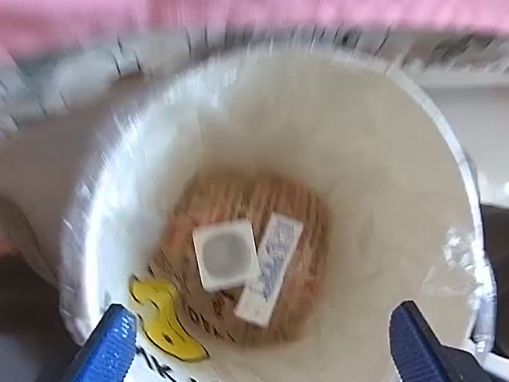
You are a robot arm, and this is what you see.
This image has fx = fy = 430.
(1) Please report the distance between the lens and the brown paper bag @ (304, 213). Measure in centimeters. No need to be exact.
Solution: Estimated at 48 cm.
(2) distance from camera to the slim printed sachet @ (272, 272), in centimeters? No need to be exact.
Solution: It's 46 cm away.
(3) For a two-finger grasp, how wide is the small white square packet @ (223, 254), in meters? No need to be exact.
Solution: Maybe 0.06 m.
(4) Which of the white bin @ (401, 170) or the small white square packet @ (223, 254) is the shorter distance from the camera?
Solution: the white bin
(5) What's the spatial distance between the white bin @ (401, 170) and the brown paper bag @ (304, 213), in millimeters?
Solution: About 192 mm.
